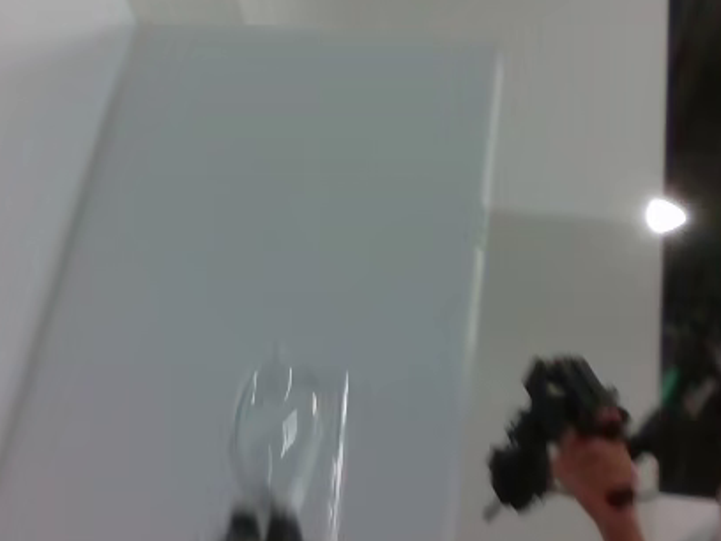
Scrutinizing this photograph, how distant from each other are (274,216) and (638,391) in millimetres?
1163

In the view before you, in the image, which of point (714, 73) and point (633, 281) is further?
point (714, 73)

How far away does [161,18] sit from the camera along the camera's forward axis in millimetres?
1265

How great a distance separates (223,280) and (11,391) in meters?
0.206

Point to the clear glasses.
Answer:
(287,444)

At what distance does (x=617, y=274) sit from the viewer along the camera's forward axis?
2072mm

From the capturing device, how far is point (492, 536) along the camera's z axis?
186.5 centimetres

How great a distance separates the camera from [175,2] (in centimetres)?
132.1

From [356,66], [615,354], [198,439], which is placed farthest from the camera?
[615,354]

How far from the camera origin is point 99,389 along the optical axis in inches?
36.54

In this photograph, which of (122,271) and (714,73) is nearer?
(122,271)

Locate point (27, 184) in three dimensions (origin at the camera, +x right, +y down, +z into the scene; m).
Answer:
(-0.283, -0.073, 0.904)

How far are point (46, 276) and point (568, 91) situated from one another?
153.9 cm

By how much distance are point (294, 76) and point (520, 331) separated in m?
1.076

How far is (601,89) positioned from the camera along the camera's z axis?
7.420 ft

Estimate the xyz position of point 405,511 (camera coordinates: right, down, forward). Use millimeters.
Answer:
(36, 194, 880)

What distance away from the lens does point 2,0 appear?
32.83 inches

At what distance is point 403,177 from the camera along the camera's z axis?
3.323ft
